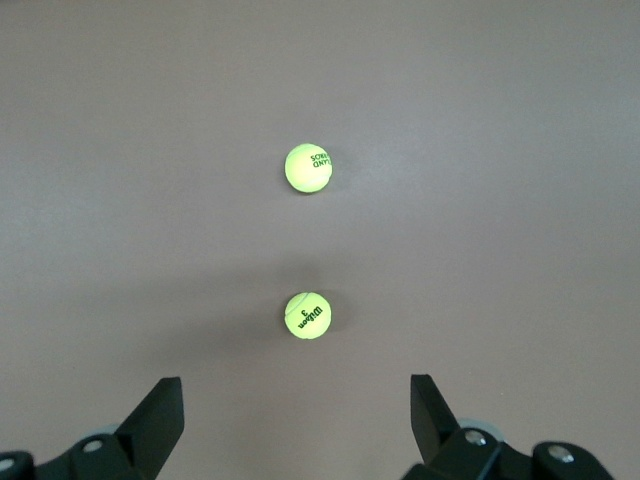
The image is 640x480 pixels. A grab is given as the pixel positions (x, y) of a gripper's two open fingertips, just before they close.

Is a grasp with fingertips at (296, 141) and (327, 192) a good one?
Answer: Yes

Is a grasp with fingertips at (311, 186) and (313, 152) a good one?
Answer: No

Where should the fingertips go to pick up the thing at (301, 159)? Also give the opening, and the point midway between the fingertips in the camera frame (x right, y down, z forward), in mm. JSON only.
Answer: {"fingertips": [[279, 176], [337, 161]], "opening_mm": 86, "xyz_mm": [-20, -105, 562]}

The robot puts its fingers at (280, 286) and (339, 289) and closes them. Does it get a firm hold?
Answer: No

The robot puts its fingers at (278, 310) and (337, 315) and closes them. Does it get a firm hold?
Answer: Yes

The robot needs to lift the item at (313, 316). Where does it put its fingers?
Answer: [[279, 310], [336, 316]]

